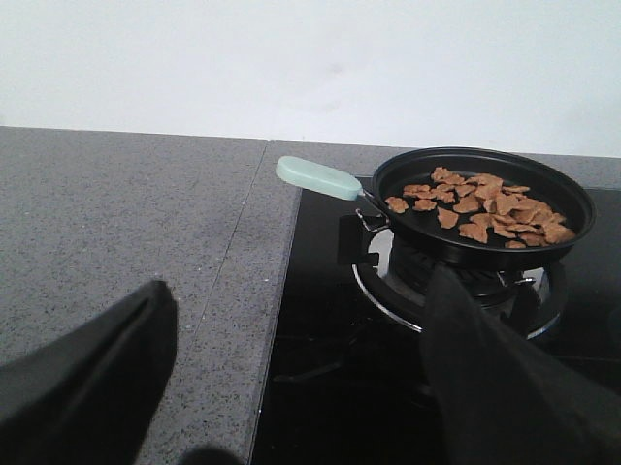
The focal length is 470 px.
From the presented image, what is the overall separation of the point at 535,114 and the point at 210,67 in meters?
0.429

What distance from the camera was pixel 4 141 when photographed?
2.132 ft

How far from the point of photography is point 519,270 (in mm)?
324

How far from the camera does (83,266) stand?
432 mm

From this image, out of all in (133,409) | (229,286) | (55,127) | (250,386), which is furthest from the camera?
(55,127)

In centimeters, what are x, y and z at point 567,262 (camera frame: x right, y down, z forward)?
(24.0, 4.8, 45.0)

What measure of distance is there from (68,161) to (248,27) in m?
0.282

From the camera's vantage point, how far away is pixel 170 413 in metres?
0.310

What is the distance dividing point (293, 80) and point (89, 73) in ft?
0.899

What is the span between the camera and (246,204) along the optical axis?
0.527 metres

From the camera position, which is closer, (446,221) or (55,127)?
(446,221)

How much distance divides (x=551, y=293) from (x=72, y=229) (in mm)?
447

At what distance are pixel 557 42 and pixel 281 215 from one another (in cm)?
39.0

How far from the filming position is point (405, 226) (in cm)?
33.8

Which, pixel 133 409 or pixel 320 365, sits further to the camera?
pixel 320 365

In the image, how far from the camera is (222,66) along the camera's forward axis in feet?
2.040

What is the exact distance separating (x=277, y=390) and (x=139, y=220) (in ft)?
0.849

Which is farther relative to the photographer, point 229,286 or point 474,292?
point 229,286

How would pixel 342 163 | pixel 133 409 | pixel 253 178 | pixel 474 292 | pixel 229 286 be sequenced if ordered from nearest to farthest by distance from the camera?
pixel 133 409
pixel 474 292
pixel 229 286
pixel 253 178
pixel 342 163

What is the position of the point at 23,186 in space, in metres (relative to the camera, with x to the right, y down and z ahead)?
(-0.330, -0.028, 0.551)

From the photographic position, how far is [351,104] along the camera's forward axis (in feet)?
2.091

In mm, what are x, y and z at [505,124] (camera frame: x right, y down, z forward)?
(257, -115, 635)

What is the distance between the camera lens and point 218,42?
60.5cm
